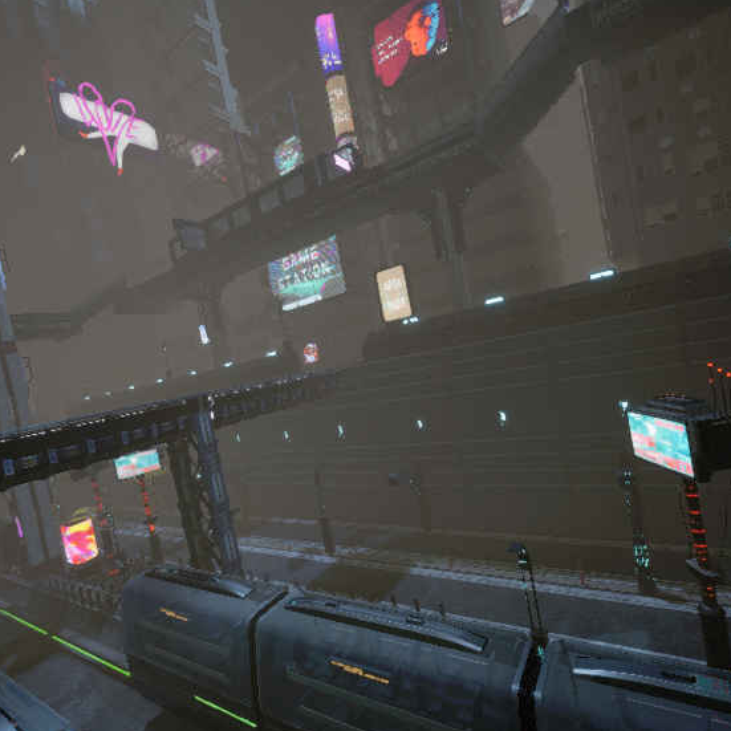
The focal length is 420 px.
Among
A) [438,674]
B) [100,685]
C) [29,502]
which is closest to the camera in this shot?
[438,674]

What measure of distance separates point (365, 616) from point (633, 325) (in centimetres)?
1905

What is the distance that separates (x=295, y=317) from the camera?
154ft

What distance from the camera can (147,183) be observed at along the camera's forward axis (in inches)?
2572

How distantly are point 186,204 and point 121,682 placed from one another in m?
58.1

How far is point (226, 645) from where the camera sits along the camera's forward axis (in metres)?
14.5

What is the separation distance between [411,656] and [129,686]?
1661 cm

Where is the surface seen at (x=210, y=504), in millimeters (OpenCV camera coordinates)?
(-7640, 6854, 20288)

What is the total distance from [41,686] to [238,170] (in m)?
57.3

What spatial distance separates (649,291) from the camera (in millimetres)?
22017

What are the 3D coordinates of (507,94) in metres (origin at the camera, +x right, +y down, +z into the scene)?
(7.93, -15.19, 24.79)

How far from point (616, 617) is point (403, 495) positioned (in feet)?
47.9

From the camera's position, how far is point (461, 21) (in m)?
33.3

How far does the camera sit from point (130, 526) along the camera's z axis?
1665 inches

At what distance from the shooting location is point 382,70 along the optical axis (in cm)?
3680

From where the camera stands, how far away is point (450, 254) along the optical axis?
29329 millimetres

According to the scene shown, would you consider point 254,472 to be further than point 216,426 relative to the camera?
Yes

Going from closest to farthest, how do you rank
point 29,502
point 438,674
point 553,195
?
point 438,674
point 29,502
point 553,195

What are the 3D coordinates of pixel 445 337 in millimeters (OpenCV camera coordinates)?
(5030, -1738, 27459)

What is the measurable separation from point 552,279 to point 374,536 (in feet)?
89.9

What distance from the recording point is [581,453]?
23708 millimetres

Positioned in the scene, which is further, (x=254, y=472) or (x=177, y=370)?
(x=177, y=370)

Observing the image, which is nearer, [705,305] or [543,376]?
[705,305]
